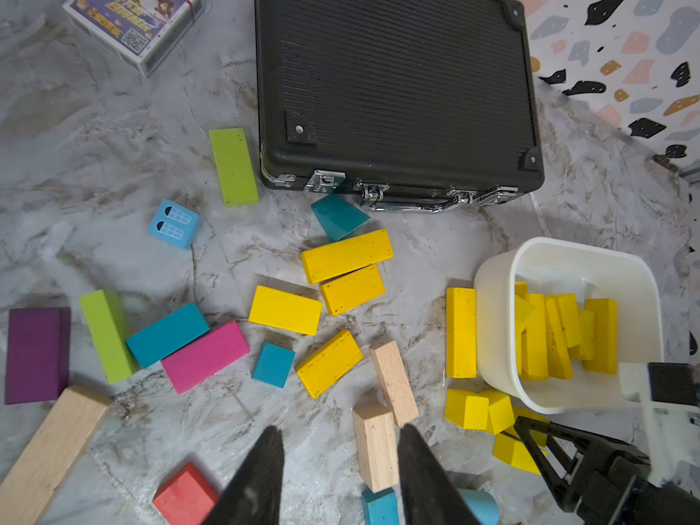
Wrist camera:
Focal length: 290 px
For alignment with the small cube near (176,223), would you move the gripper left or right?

left

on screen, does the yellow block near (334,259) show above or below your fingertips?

above

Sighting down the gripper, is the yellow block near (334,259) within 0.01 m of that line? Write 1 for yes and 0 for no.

0

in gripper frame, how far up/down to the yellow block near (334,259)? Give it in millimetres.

down 27 mm

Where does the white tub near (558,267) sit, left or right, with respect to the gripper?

right

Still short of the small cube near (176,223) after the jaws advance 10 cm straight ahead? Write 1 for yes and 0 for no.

1

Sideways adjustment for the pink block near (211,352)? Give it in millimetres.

left 104 mm

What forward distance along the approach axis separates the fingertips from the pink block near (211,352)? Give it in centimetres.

12.1 cm

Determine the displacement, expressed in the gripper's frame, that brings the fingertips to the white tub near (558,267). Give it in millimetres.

right 285 mm, down 80 mm and forward 286 mm

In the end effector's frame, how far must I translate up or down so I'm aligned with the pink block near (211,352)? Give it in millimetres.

down 71 mm

